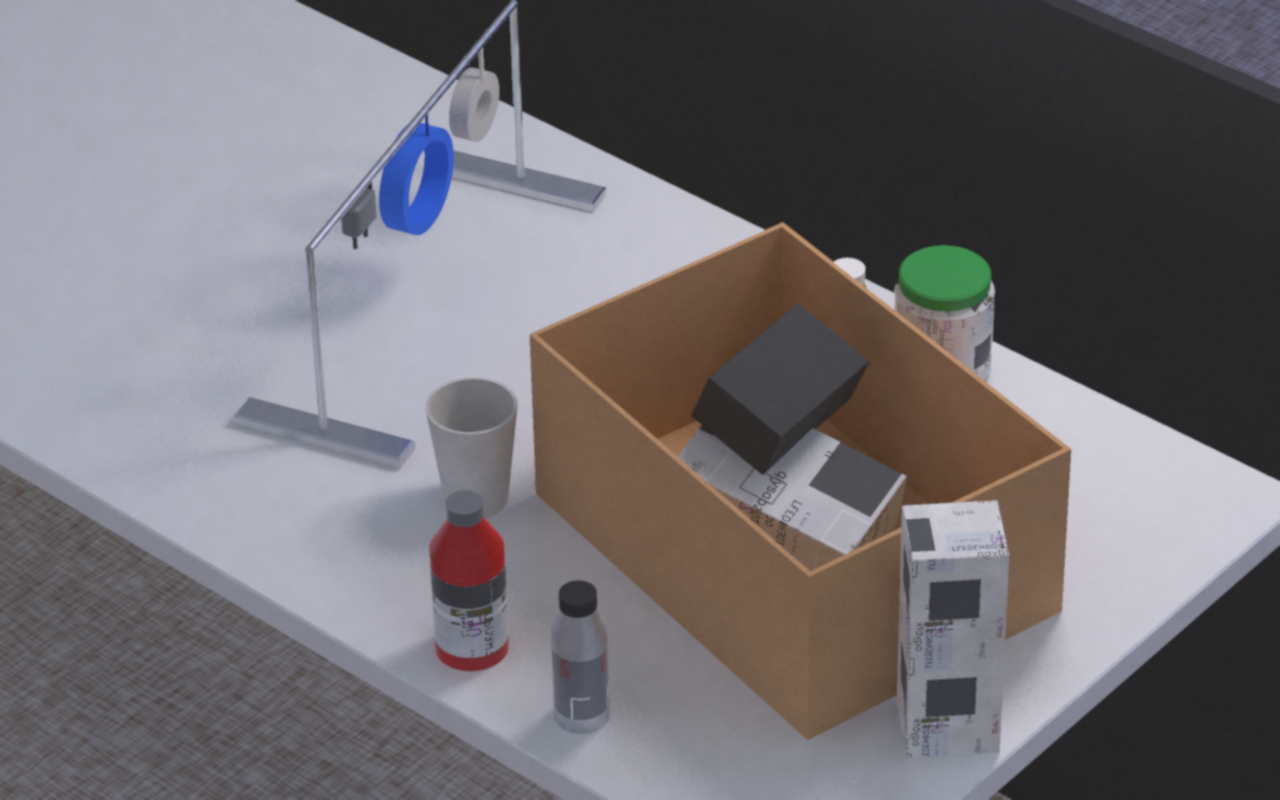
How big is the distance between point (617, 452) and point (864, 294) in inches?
10.20

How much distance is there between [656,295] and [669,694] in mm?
358

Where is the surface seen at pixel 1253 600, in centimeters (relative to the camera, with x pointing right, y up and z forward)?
(58.5, -19.1, 414.5)

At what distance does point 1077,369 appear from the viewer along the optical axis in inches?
163.47

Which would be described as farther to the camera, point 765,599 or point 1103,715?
point 1103,715

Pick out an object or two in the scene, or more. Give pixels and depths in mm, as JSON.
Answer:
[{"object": "cup", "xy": [474, 438], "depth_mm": 3580}]

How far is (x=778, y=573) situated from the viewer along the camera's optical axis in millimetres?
3362

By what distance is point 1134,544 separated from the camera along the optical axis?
3608mm

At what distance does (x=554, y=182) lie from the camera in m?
4.007

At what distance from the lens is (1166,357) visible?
13.323ft

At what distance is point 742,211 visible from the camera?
437.3 cm

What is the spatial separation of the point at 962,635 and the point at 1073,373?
867 mm

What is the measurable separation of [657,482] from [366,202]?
15.72 inches

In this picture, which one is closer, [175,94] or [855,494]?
[855,494]

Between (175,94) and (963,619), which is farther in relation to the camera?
(175,94)

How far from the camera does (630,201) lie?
4.002 meters

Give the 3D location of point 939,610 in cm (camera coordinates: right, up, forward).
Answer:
(22.8, -16.1, 331.6)

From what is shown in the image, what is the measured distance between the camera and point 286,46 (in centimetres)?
421.3
